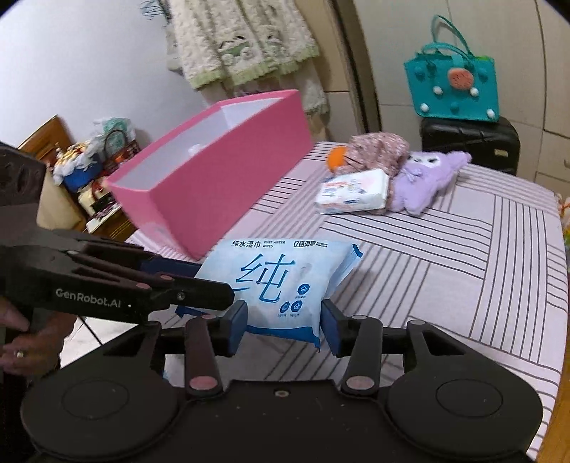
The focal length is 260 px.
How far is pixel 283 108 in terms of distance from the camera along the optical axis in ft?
1.157

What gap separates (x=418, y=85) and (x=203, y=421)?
907 millimetres

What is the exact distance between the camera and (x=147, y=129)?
1.228m

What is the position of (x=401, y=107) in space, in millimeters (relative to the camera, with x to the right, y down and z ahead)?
(475, -551, 869)

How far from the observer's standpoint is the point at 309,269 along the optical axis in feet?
0.524

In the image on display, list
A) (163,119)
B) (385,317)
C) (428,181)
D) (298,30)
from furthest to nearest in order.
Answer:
(163,119)
(298,30)
(428,181)
(385,317)

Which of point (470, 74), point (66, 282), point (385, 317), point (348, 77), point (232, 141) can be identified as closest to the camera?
point (66, 282)

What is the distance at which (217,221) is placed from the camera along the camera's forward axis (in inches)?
12.60

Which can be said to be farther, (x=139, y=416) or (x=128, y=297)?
(x=128, y=297)

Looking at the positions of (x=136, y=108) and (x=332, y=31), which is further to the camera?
(x=136, y=108)

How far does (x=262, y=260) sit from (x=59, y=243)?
0.147 m

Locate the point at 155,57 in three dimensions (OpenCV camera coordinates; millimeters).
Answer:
(-692, -1045, 1067)

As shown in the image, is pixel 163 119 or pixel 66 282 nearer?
pixel 66 282

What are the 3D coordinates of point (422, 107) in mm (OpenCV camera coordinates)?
(452, -445, 676)

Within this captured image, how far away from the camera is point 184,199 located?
275mm

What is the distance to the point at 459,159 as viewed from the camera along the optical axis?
0.241 meters

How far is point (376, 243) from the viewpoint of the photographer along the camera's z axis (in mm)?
248

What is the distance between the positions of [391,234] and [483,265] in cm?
10.0

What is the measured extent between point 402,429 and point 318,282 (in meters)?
0.114

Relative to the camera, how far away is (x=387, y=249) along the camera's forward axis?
23.9cm

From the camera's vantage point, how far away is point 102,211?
0.962m

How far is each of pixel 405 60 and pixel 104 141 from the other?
1.323 m

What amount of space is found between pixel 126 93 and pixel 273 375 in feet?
4.918
